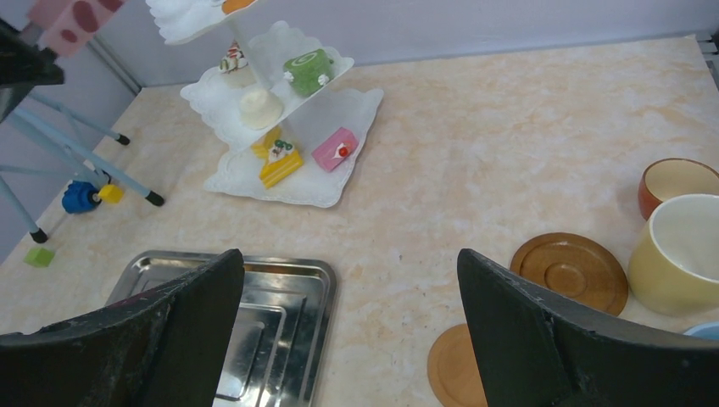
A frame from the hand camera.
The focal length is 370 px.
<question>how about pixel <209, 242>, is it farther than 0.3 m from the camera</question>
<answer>Yes.</answer>
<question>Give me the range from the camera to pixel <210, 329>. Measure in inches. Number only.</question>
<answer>4.4</answer>
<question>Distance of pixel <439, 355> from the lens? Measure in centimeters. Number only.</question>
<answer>37.6</answer>
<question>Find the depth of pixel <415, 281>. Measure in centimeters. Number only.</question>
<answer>43.3</answer>
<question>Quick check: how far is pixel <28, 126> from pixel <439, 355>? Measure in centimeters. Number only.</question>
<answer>66.9</answer>
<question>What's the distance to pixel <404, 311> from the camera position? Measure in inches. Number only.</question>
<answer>16.4</answer>
